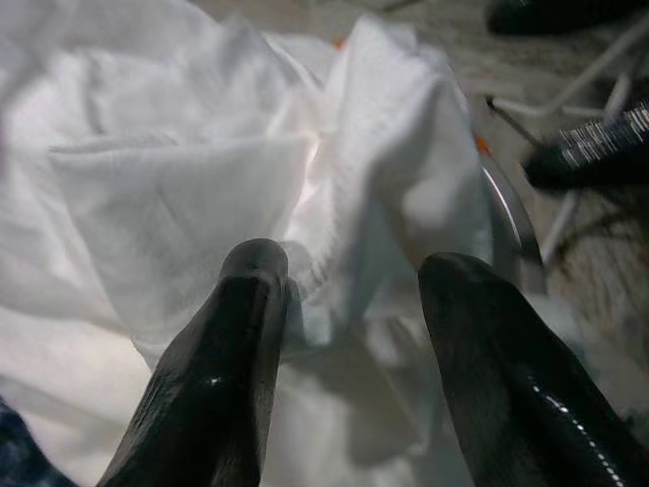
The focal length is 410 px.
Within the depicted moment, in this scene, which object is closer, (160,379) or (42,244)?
(160,379)

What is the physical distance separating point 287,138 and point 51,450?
136 mm

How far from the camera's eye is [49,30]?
176 mm

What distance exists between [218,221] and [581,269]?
96.3 centimetres

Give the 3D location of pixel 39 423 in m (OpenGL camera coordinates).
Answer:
(-0.098, -0.062, -0.139)

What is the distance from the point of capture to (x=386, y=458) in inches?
5.68

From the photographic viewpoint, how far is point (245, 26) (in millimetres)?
201

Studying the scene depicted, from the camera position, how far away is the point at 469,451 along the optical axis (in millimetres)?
73

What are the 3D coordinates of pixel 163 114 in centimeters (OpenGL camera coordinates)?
(-6.5, 5.1, -16.2)

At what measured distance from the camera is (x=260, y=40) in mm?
204

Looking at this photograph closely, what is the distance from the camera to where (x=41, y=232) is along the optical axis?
0.142 m

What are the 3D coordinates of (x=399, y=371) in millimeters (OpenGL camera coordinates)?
(23, -42, -131)

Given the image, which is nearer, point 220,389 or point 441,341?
point 220,389

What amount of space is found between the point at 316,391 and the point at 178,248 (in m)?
0.061

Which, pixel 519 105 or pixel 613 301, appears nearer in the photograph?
pixel 613 301

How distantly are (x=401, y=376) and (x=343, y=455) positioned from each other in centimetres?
3.2

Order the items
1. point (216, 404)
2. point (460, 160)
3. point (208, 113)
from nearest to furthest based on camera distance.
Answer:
1. point (216, 404)
2. point (460, 160)
3. point (208, 113)

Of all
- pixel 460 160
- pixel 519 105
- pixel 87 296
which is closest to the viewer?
pixel 460 160

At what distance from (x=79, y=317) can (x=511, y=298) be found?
13.6 centimetres

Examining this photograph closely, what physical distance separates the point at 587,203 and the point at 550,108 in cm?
31.6

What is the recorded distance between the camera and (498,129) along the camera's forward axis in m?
1.075

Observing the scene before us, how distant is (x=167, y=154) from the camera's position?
0.410ft

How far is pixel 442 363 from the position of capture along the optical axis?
87mm
